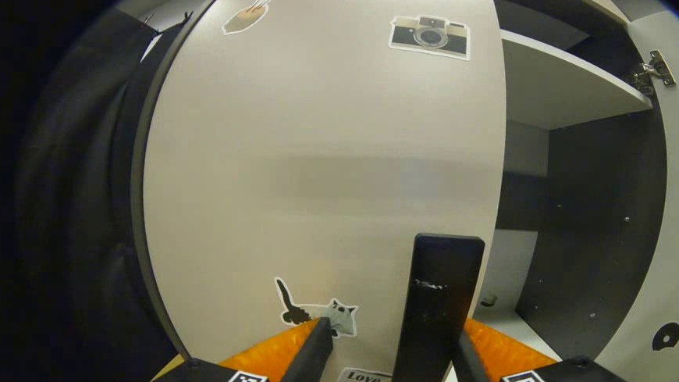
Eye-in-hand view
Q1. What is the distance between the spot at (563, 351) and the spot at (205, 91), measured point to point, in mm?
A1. around 570 mm

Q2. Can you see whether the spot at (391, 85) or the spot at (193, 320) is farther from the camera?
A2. the spot at (193, 320)

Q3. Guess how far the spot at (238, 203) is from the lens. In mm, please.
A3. around 143 mm

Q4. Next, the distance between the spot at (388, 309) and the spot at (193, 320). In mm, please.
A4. around 174 mm

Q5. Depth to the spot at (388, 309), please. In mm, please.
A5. around 128 mm

